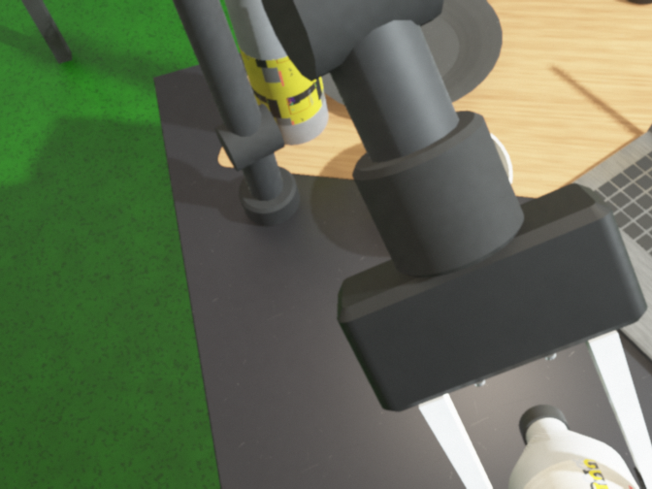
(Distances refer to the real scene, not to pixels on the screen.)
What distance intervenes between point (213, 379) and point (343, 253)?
0.211 m

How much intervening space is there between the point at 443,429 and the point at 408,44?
18.5 centimetres

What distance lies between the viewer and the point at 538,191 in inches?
36.29

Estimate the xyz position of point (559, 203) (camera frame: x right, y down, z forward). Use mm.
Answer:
(104, -18, 349)

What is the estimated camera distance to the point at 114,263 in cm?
177.0

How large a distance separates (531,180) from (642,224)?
13.5 centimetres

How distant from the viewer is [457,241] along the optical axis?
1.061 ft

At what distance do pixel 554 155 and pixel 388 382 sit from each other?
2.169 ft

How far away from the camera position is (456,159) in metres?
0.315

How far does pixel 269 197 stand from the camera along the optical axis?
922 millimetres

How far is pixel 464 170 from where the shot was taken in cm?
31.7

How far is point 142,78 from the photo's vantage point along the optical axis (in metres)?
2.074

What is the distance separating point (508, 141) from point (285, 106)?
280 mm

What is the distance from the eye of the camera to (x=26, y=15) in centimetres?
228.2

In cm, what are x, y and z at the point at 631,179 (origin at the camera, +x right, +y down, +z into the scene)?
(35.0, -7.5, 90.0)

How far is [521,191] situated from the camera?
3.035 feet

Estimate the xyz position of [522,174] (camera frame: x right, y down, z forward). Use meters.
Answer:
(0.236, -0.085, 0.938)
